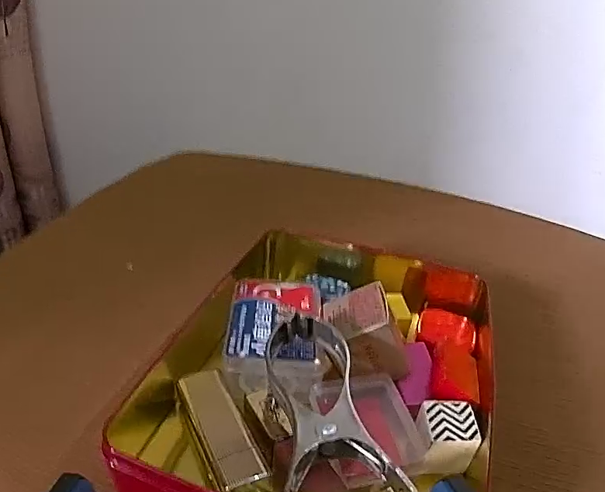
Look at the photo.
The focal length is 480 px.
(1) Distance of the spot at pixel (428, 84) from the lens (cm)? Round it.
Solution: 60
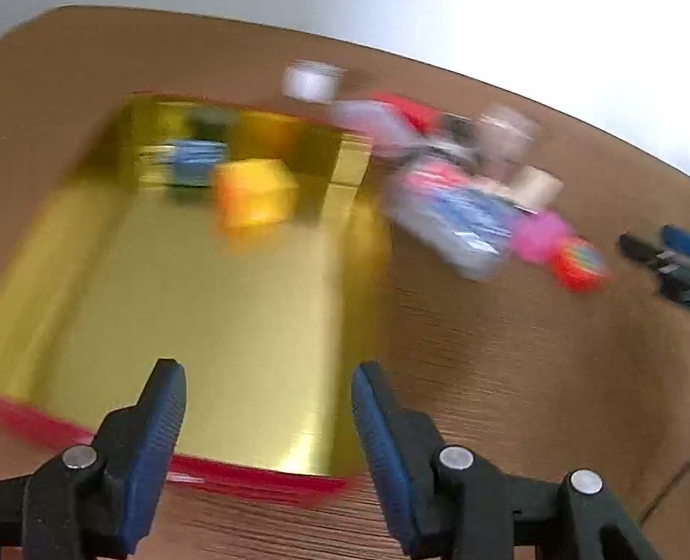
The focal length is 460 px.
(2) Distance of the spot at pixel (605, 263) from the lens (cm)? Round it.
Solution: 42
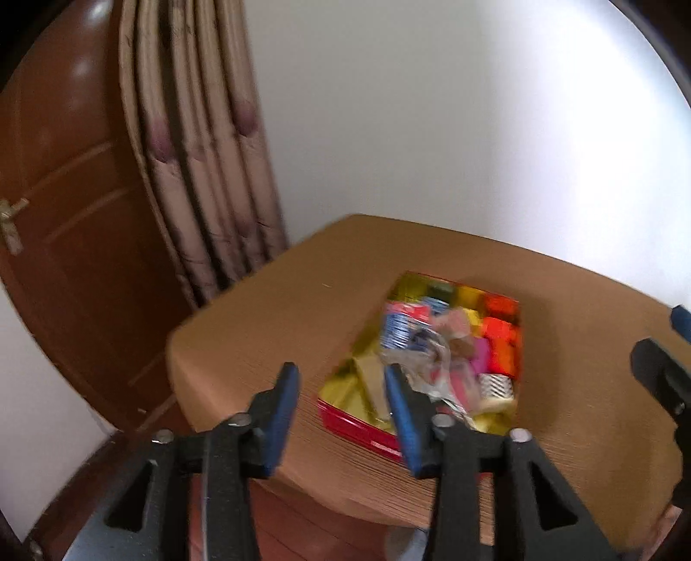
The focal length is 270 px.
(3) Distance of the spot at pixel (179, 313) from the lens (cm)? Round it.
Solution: 79
